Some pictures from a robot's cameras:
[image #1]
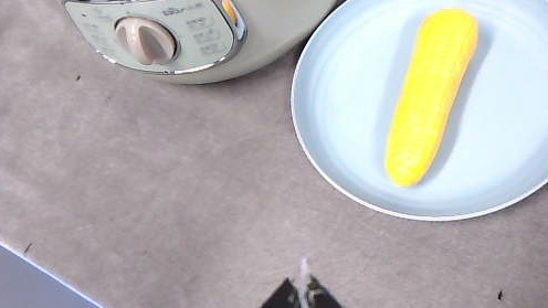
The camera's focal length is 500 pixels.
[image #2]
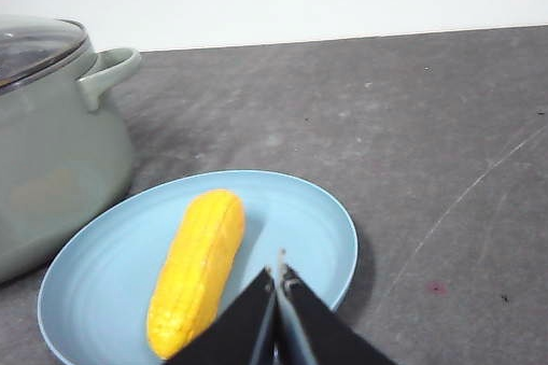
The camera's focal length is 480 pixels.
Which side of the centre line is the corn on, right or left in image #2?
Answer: left
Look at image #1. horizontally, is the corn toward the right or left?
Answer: right
